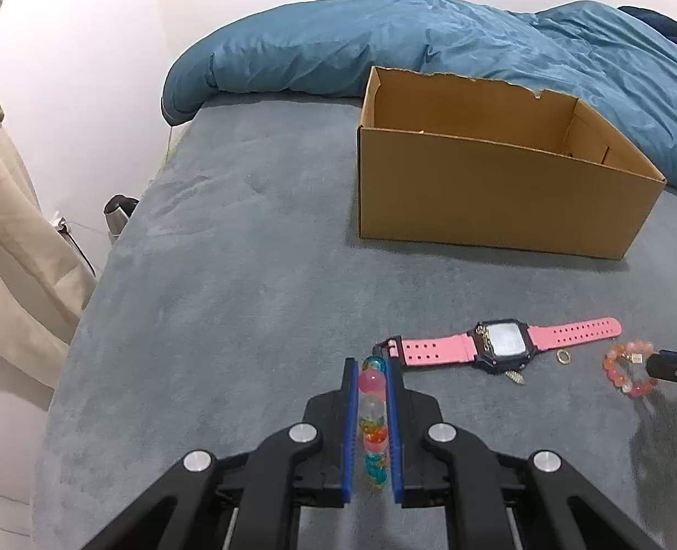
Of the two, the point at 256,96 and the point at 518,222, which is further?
the point at 256,96

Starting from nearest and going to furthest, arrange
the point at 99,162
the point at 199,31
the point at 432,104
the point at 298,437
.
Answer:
the point at 298,437 < the point at 432,104 < the point at 99,162 < the point at 199,31

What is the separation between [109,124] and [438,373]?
1552 mm

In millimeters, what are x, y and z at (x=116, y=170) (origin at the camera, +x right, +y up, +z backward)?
(-965, 450, -1188)

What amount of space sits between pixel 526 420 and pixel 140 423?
0.938 feet

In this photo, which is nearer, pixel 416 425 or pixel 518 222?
pixel 416 425

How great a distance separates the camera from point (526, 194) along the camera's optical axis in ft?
0.827

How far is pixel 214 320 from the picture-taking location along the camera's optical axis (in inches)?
10.76

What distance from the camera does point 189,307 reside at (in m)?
0.286

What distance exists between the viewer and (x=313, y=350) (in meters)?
0.248

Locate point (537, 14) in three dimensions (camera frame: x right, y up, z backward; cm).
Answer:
(57.7, 81.3, -67.5)

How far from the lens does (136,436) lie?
0.675 feet

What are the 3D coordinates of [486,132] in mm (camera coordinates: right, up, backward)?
(206, 207, -422)

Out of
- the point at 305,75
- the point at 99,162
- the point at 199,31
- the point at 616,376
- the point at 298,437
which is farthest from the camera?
the point at 199,31

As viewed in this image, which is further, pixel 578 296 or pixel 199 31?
pixel 199 31

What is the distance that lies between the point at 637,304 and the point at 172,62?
87.27 inches

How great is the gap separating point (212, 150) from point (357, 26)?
33.5cm

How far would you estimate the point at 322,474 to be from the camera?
0.220 feet

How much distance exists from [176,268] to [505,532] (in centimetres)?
34.4

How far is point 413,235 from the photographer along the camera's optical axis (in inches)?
12.23

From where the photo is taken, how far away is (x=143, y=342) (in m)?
0.266

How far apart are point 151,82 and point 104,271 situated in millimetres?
1593

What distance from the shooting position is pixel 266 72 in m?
0.549
